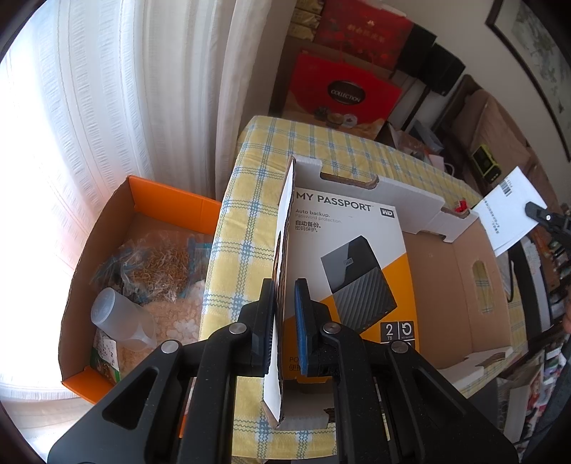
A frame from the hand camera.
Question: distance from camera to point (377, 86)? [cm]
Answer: 49.1 centimeters

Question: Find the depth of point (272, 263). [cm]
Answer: 18.6 centimeters

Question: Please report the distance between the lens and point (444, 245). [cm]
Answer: 23.8 centimeters

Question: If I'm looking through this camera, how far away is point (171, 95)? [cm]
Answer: 23.7 centimeters

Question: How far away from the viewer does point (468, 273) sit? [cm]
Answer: 20.7 centimeters

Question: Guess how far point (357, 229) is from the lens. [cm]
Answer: 16.4 centimeters

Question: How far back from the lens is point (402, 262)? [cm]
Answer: 15.6 centimeters

